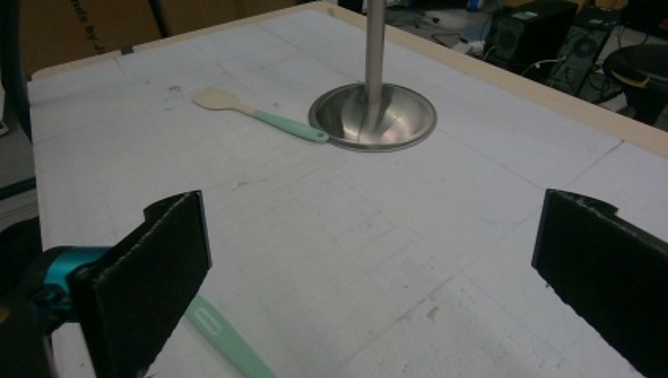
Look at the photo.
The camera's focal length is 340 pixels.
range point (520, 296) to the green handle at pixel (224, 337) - 19.5 cm.
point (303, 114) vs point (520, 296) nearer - Point (520, 296).
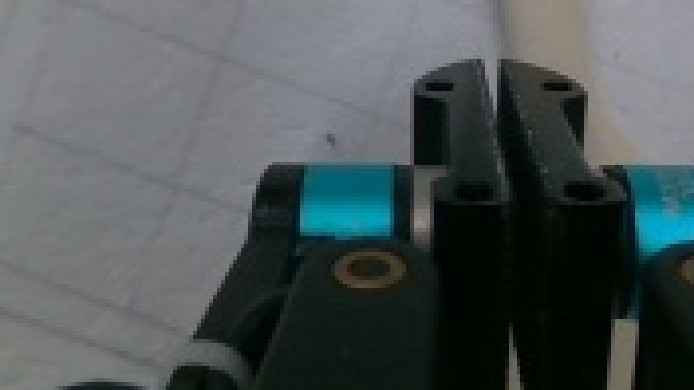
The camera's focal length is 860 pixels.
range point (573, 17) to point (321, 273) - 7.0 cm.
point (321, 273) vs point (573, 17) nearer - Point (321, 273).
